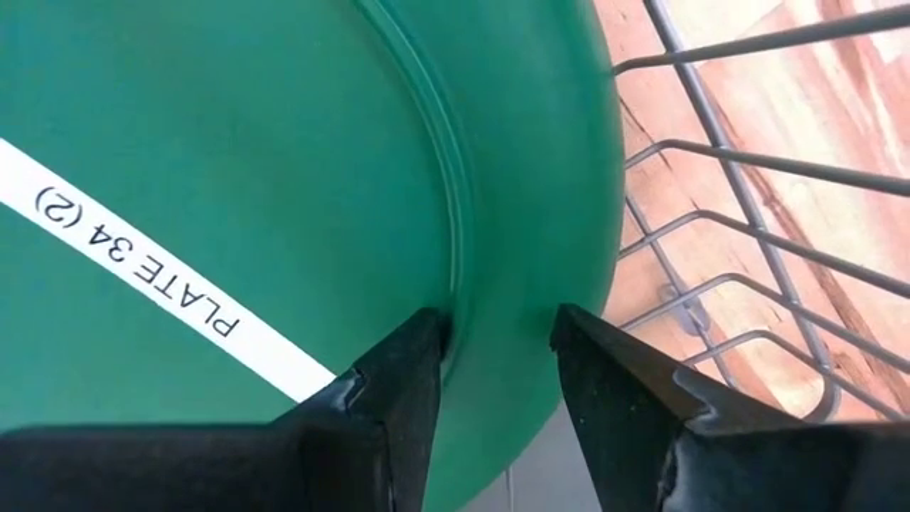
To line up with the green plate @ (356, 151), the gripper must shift left.
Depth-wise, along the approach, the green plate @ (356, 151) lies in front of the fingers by 1.6 centimeters.
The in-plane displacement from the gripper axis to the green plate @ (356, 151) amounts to 3.4 centimeters to the left and 4.0 centimeters up.
